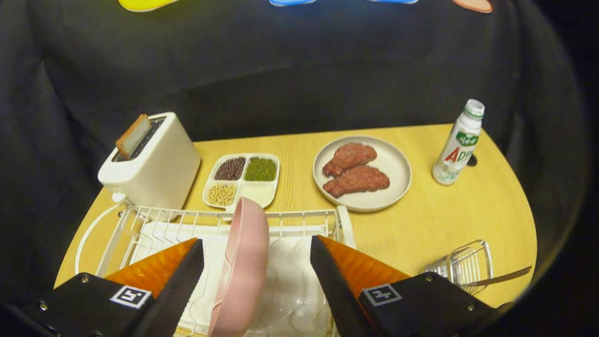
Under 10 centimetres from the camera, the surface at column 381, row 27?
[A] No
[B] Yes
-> A
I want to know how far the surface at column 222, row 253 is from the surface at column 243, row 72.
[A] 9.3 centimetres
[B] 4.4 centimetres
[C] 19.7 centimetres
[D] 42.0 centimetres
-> D
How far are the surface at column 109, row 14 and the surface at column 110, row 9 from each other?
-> 1.6 centimetres
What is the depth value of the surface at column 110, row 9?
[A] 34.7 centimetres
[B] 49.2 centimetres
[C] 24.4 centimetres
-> C
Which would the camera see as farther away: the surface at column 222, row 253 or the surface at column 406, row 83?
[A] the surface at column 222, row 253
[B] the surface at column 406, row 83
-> B
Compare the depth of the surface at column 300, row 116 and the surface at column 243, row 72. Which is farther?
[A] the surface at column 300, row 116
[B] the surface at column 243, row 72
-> A
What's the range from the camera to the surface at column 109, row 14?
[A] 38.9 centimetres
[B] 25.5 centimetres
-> B
